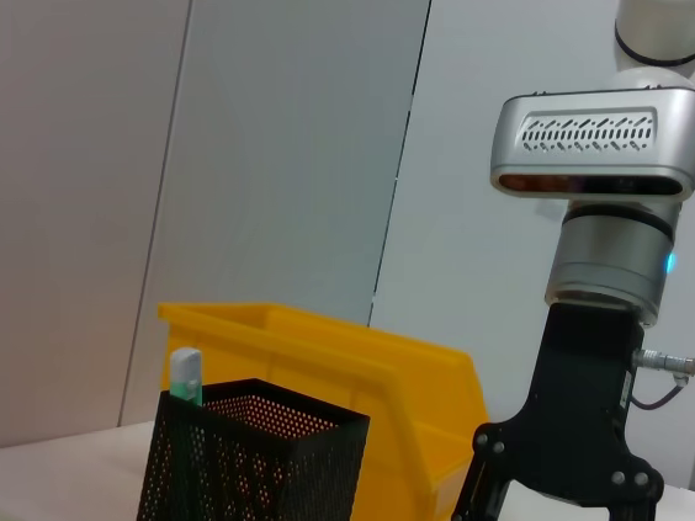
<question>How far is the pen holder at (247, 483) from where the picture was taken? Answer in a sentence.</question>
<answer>It's 310 mm away.</answer>
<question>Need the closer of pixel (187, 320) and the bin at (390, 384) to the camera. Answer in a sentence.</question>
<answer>The bin at (390, 384) is nearer.</answer>
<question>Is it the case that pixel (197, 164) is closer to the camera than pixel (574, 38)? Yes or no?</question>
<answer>Yes</answer>
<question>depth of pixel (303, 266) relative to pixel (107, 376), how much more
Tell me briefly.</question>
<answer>Estimated 213 mm.</answer>
